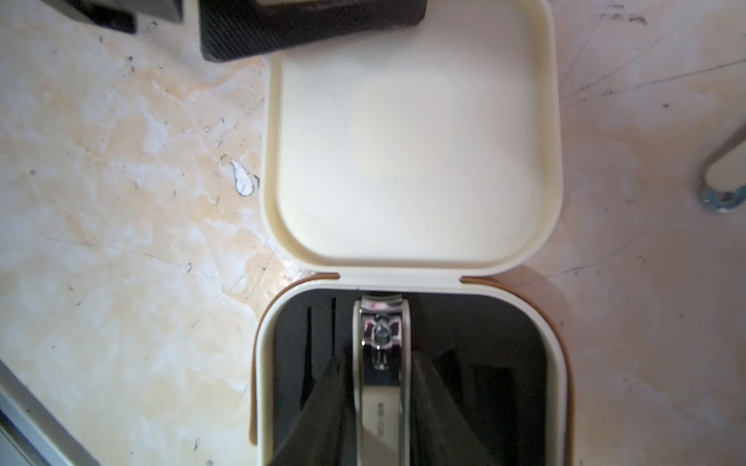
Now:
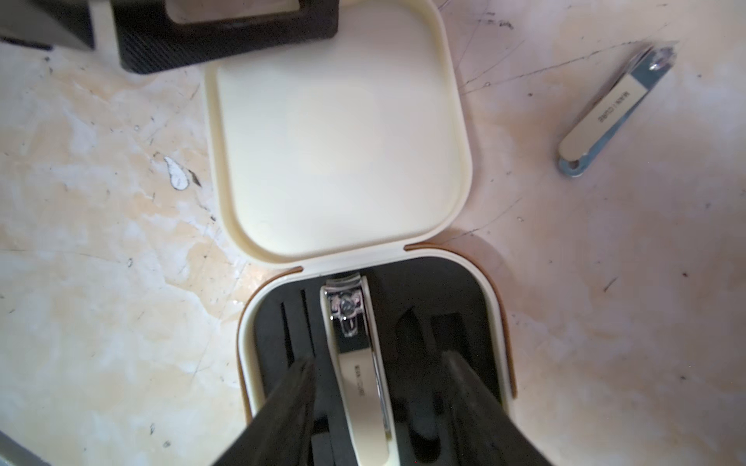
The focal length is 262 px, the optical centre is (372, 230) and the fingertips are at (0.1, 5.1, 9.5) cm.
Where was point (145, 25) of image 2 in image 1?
[229, 5]
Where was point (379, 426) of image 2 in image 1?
out of view
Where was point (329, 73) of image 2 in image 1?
[409, 68]
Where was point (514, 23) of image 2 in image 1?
[649, 17]
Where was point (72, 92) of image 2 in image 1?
[150, 91]
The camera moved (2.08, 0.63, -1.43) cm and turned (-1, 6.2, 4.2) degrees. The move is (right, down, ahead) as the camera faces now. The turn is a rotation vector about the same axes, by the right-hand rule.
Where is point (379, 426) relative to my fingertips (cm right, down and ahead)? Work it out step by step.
Match in image 1: out of view, so can't triangulate
Depth by eye ≈ 11.4 cm
Right of the camera ≈ 0.3 cm
Down from the camera ≈ 8.0 cm
Offset = (right, down, depth) - fingertips = (0.3, 8.0, 11.4) - (0.1, 5.1, 9.5) = (0.2, 2.9, 1.9) cm
Is that point where the fingertips would close? no
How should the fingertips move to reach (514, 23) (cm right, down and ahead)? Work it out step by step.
Match in image 1: (649, 17)
Lens distortion: small
Without the rotation = (649, 17) rotated by (1, -6.2, -4.2) degrees = (584, 13)
Shift in x = 584 - 514 = 70 px
Pixels from centre = 584 - 372 = 212 px
Depth = (focal length × move right - pixels from centre × move ahead) / shift = (262 × 2.08 - 212 × (-1.43)) / 70 = (544.96 - (-303.16)) / 70 = 848.12 / 70 = 12.1 cm
Right of the camera ≈ 6.6 cm
Down from the camera ≈ -8.9 cm
Offset = (right, down, depth) - fingertips = (6.6, -8.9, 12.1) - (0.1, 5.1, 9.5) = (6.5, -14.0, 2.6) cm
Is that point where the fingertips would close? no
